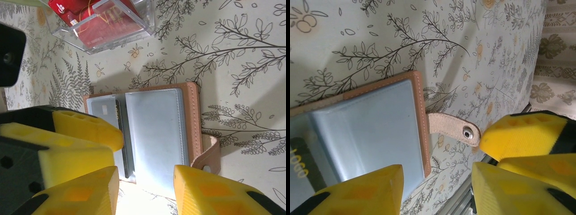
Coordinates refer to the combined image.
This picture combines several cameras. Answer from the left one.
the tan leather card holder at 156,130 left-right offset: right: 1.0 cm
